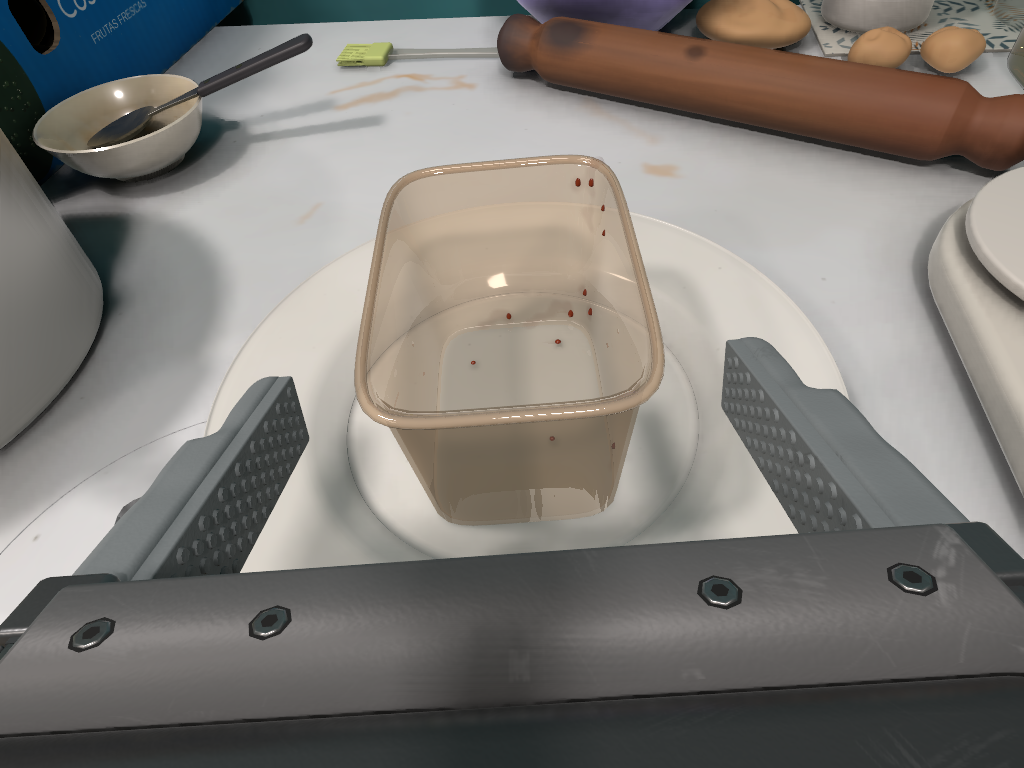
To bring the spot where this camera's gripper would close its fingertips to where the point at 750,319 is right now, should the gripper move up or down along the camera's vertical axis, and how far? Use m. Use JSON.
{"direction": "up", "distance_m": 0.032}

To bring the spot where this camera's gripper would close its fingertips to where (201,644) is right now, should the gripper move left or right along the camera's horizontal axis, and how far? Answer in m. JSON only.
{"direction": "left", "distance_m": 0.034}

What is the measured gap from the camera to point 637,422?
10.74 inches

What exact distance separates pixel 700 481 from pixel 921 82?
0.300 metres

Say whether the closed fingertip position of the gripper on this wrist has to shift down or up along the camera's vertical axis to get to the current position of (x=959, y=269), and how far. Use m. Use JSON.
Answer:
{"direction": "up", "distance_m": 0.056}

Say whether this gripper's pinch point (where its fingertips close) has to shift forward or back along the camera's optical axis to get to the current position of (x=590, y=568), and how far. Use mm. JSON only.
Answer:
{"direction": "back", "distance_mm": 91}

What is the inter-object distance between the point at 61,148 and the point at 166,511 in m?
0.465

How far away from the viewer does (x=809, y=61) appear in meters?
0.395

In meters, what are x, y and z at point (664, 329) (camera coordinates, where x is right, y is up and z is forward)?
(0.074, 0.027, 0.303)

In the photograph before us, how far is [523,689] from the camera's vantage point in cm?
6.0

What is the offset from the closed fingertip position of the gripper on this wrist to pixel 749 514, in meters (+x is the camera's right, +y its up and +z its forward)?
(0.086, -0.045, 0.060)

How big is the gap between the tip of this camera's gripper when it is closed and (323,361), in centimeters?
15.8

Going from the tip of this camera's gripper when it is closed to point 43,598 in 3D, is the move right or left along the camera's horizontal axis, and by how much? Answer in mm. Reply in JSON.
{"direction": "left", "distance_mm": 67}

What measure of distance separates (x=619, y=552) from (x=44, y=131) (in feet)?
1.770

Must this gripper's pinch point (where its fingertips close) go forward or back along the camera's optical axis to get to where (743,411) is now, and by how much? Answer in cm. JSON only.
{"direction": "back", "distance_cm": 1.8}

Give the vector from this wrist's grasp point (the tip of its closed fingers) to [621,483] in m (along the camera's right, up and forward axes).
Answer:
(0.045, -0.039, 0.090)

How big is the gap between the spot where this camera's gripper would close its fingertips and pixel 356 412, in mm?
145

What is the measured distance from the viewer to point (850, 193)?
0.379 m

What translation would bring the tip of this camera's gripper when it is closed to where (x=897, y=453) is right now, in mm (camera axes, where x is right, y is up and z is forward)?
(68, -10, -55)

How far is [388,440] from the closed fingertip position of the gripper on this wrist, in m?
0.128
